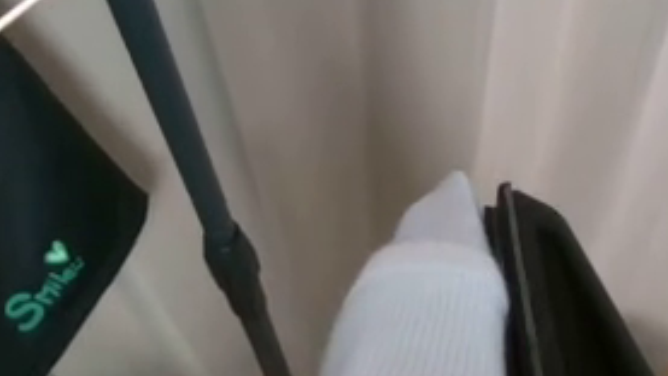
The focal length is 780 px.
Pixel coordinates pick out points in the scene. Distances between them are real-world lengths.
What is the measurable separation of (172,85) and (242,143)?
390 millimetres

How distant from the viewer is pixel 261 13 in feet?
2.261

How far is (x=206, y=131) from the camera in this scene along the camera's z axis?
78.7 centimetres

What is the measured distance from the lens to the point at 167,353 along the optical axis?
1236mm

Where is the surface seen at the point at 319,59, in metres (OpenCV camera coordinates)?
(-0.010, -0.120, 0.766)

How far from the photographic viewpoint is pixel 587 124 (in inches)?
31.64

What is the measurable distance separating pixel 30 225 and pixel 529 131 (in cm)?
48.6

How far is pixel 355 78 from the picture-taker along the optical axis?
2.690ft

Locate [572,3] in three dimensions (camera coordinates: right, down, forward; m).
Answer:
(0.206, -0.158, 0.673)

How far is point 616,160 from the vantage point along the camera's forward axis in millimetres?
833

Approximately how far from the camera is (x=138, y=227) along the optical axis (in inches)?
31.44

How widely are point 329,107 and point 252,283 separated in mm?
309

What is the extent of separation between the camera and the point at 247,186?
0.862 metres

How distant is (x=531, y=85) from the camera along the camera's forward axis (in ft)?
2.486

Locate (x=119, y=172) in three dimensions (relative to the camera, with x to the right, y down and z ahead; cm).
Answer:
(-19.4, -1.3, 75.9)
